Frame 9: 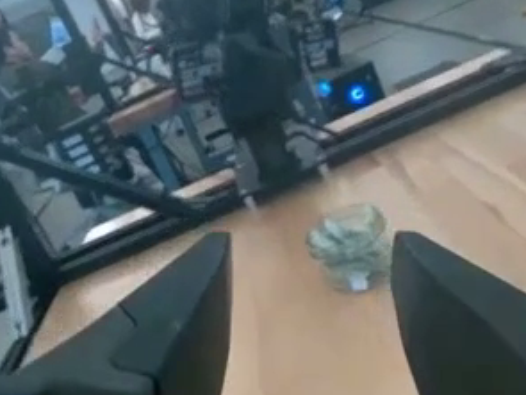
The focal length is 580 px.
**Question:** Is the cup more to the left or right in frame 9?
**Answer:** Right.

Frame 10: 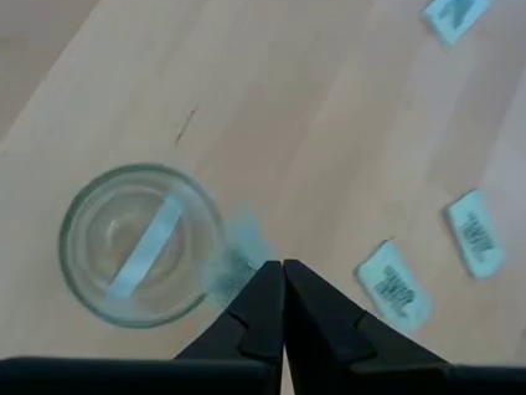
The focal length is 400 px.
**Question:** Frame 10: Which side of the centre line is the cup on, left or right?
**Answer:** Left.

